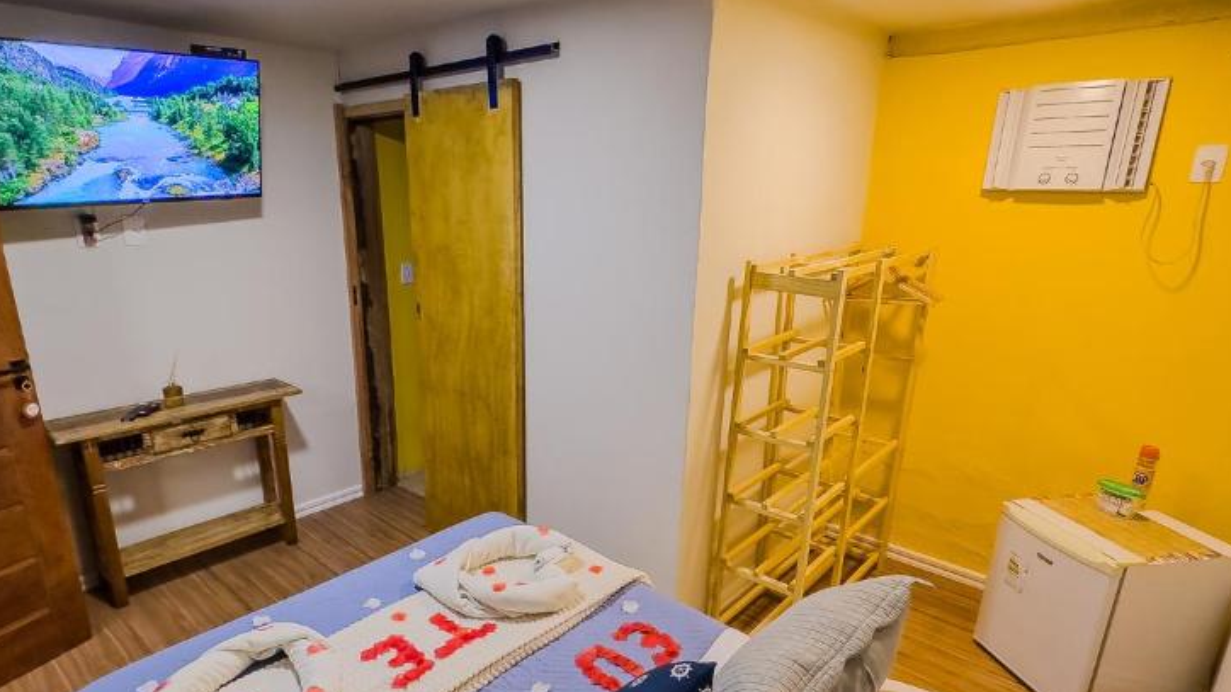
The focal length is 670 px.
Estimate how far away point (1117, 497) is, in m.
2.40
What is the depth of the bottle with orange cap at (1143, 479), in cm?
239.5
